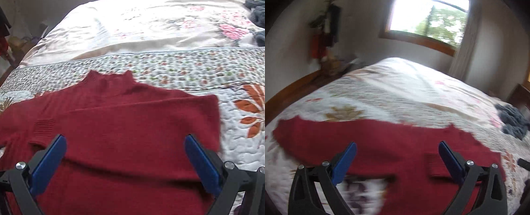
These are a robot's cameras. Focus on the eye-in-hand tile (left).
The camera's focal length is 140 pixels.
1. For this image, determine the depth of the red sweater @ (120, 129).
0.26 m.
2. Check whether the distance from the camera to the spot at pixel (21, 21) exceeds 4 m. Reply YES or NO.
NO.
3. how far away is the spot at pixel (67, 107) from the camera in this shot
0.33 m.
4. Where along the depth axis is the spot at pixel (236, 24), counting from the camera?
0.41 m.
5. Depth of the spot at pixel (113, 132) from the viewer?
0.27 m.
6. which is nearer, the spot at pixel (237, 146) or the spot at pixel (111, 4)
The spot at pixel (237, 146).
